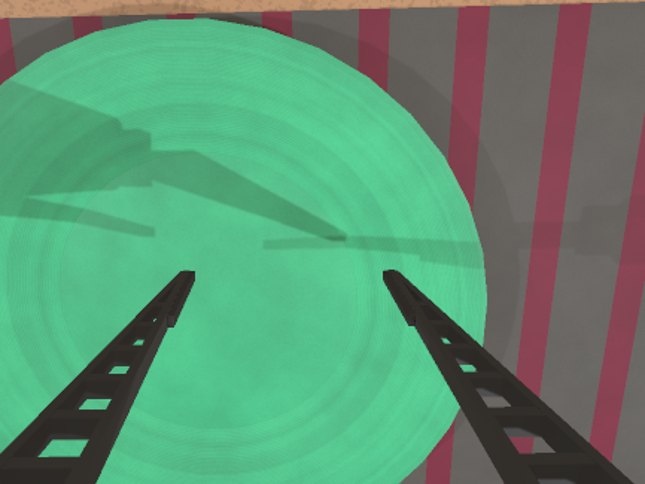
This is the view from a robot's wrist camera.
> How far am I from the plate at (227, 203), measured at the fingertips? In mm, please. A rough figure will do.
51 mm.
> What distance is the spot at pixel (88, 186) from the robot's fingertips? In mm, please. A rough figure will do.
It's 108 mm.
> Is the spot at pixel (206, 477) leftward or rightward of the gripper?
Left, I think.
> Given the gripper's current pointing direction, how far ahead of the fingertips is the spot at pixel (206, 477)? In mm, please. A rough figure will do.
About 25 mm along the axis.
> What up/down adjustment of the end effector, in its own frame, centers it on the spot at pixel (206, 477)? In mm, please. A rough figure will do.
Moving 131 mm down aligns it.
